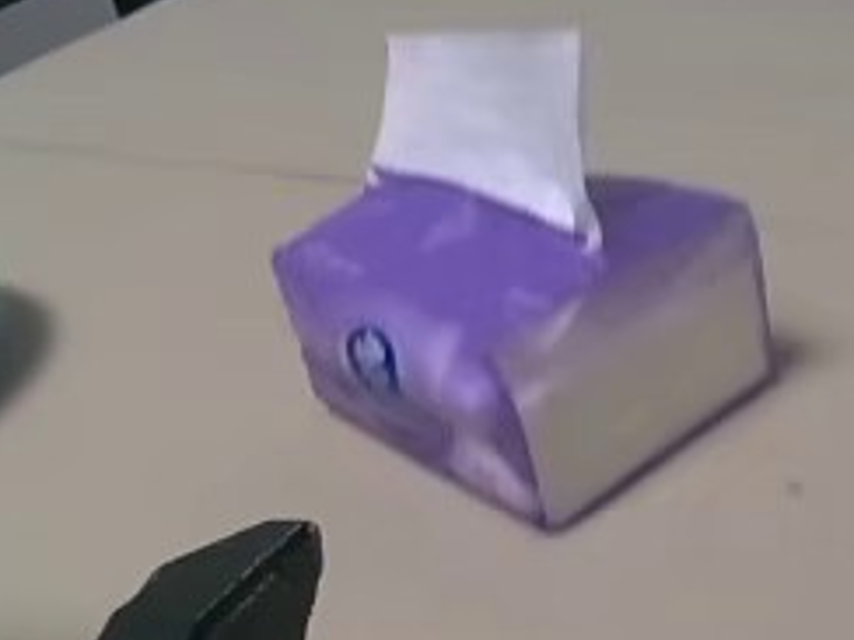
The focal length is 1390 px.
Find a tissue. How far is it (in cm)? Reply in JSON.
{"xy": [526, 323], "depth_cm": 36.2}
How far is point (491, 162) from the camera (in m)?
0.401
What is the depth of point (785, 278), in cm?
48.1
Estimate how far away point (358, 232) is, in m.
0.421
